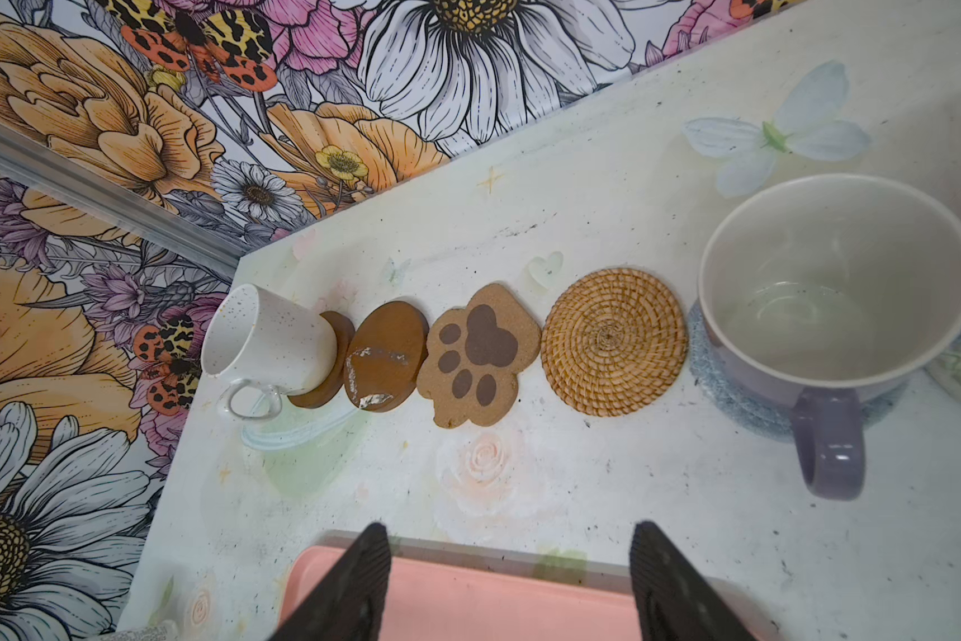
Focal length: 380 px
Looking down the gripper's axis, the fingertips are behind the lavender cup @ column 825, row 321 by 13.0 centimeters.
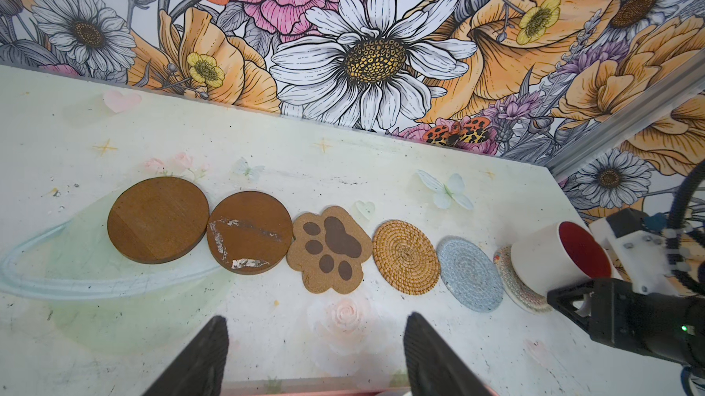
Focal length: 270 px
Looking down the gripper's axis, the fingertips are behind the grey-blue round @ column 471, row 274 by 23.8 centimeters.
